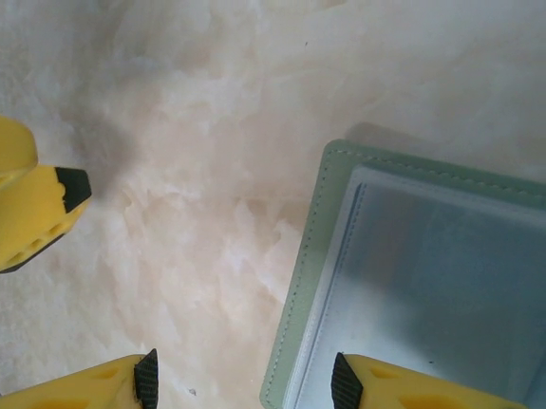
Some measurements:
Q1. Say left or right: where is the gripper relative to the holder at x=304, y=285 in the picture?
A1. Left

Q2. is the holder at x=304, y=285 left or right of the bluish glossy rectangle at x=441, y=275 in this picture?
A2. Left

